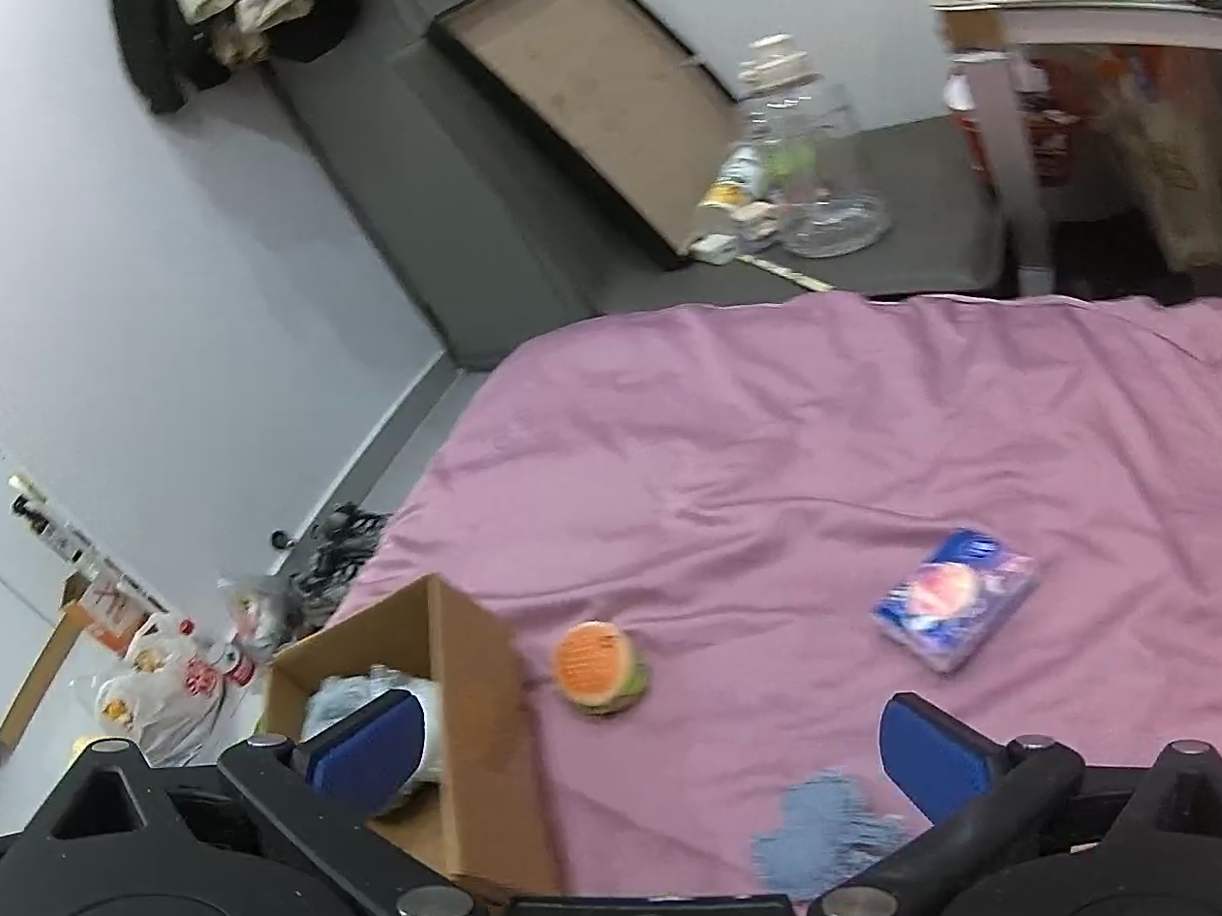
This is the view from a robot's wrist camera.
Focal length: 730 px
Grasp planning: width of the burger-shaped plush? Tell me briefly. Just about 5.2 centimetres.
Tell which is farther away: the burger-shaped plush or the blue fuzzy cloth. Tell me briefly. The burger-shaped plush is further away.
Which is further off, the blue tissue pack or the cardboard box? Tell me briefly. The farther one is the cardboard box.
